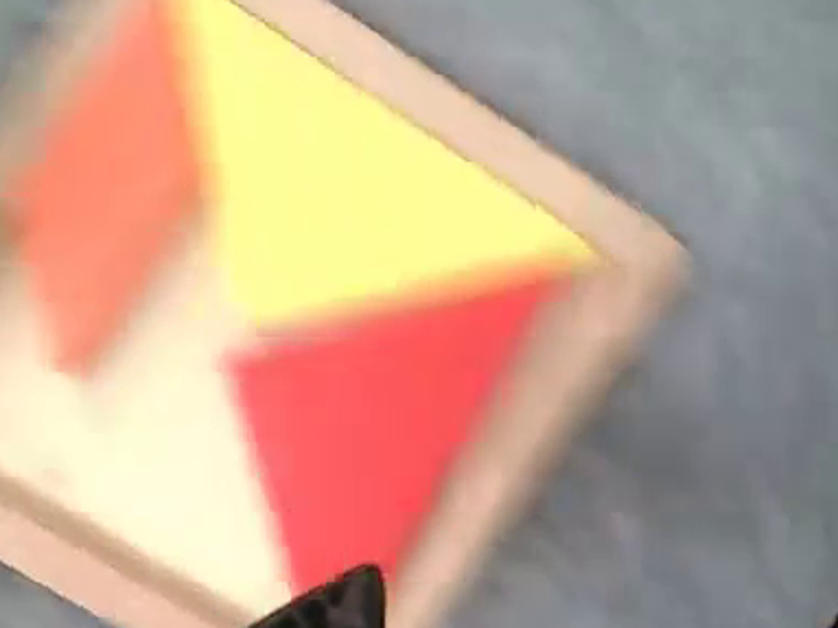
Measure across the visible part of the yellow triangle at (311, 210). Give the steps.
Actual size ≈ 4.7 cm
Edges: (245, 312), (381, 106)
Apparent size = √((381 − 245)² + (312 − 106)²) = 247 px
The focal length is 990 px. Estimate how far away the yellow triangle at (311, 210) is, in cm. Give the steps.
Depth = focal length × actual size / apparent size = 990 × 4.7 / 247 = 18.8 cm
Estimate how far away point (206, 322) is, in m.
0.193
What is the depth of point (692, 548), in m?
0.203
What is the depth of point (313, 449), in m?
0.192
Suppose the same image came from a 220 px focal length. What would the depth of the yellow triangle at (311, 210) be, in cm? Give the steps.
Depth = focal length × actual size / apparent size = 220 × 4.7 / 247 = 4.2 cm
